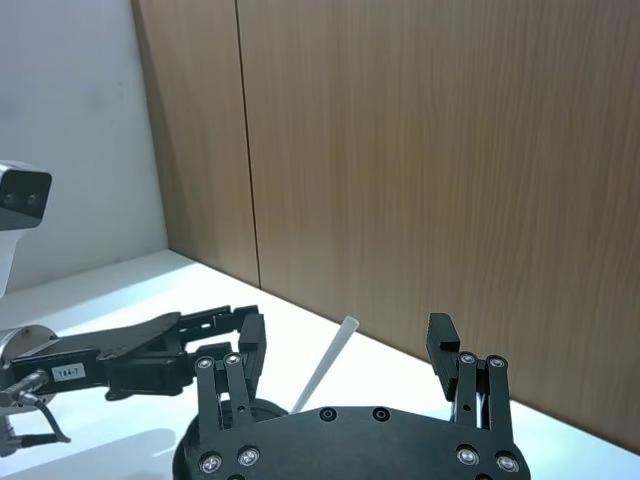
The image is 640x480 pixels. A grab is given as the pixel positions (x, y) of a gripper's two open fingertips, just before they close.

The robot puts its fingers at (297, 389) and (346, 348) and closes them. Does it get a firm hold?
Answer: Yes

